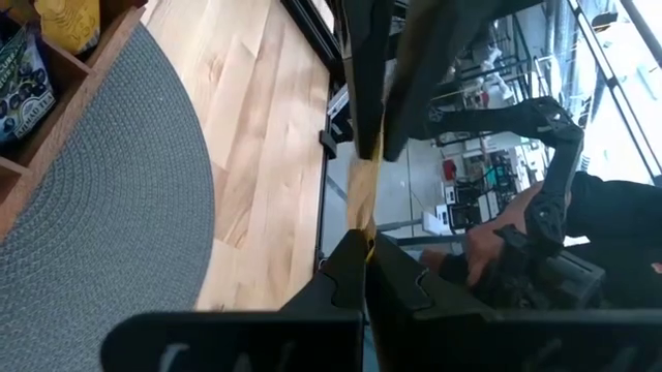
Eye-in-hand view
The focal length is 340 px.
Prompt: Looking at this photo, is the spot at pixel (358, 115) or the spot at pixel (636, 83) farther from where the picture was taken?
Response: spot at pixel (636, 83)

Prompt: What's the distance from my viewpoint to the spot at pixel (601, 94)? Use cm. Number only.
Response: 354.8

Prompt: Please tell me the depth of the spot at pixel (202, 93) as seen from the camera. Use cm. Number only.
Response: 36.6

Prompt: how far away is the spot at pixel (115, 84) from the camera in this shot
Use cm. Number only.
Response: 27.6

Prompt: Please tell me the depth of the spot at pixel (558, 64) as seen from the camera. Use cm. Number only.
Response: 407.7

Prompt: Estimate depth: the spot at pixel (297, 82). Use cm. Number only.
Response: 56.5

